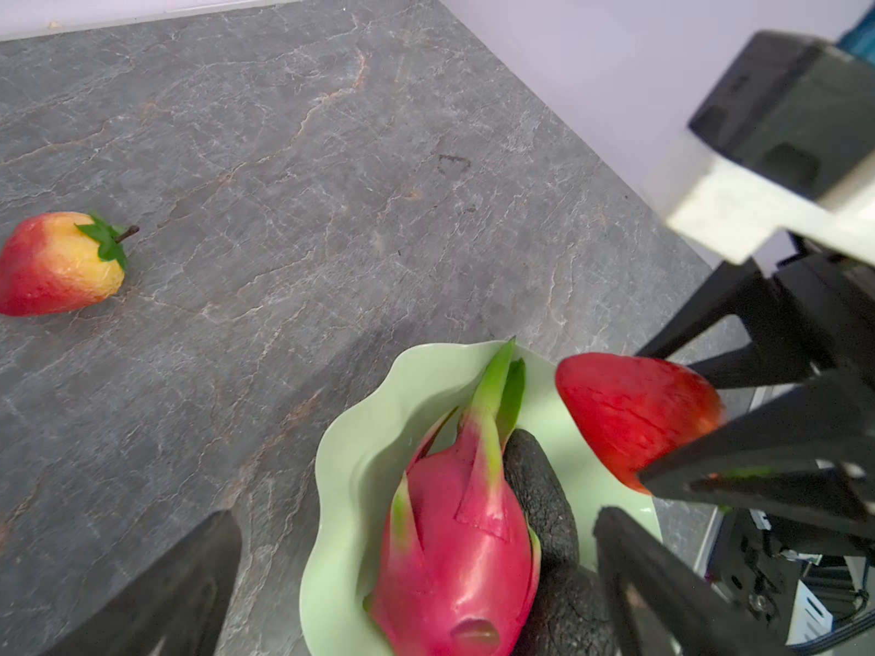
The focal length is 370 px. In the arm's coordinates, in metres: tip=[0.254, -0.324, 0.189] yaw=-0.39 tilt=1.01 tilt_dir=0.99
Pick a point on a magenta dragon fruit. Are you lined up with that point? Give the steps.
Magenta dragon fruit: at (448, 602)
Going straight down, the gripper lands at: (340, 544)
Error right in the picture ≈ 0.047 m
Error up in the picture ≈ -0.023 m
Picture right, in the arm's axes = (cos(yaw), sin(yaw)) = (cos(-0.39), sin(-0.39)) = (0.925, -0.380)
Picture up, in the arm's axes = (-sin(yaw), cos(yaw)) = (0.380, 0.925)
Move = error right × picture right + error up × picture up = 0.047 × (0.925, -0.380) + (-0.023) × (0.380, 0.925) = (0.035, -0.039) m
Goal = tip + move = (0.254, -0.324) + (0.035, -0.039) = (0.289, -0.363) m
Length of the move = √(0.035² + (-0.039)²) = 0.052 m
Lined up (within 0.02 m)? 0.052 ≥ 0.02, so no
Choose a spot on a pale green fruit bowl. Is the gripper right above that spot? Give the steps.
Pale green fruit bowl: at (368, 445)
Going straight down, the gripper lands at: (340, 544)
Error right in the picture ≈ 0.015 m
Error up in the picture ≈ 0.052 m
Picture right, in the arm's axes = (cos(yaw), sin(yaw)) = (cos(-0.39), sin(-0.39)) = (0.925, -0.380)
Picture up, in the arm's axes = (-sin(yaw), cos(yaw)) = (0.380, 0.925)
Move = error right × picture right + error up × picture up = 0.015 × (0.925, -0.380) + 0.052 × (0.380, 0.925) = (0.034, 0.042) m
Goal = tip + move = (0.254, -0.324) + (0.034, 0.042) = (0.288, -0.282) m
Length of the move = √(0.034² + 0.042²) = 0.054 m
Lined up (within 0.02 m)? 0.054 ≥ 0.02, so no
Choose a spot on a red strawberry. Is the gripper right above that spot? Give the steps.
Red strawberry: at (645, 406)
Going straight down, the gripper lands at: (340, 544)
Error right in the picture ≈ 0.112 m
Error up in the picture ≈ 0.046 m
Picture right, in the arm's axes = (cos(yaw), sin(yaw)) = (cos(-0.39), sin(-0.39)) = (0.925, -0.380)
Picture up, in the arm's axes = (-sin(yaw), cos(yaw)) = (0.380, 0.925)
Move = error right × picture right + error up × picture up = 0.112 × (0.925, -0.380) + 0.046 × (0.380, 0.925) = (0.121, 0.000) m
Goal = tip + move = (0.254, -0.324) + (0.121, 0.000) = (0.375, -0.324) m
Length of the move = √(0.121² + 0.000²) = 0.121 m
Lined up (within 0.02 m)? 0.121 ≥ 0.02, so no
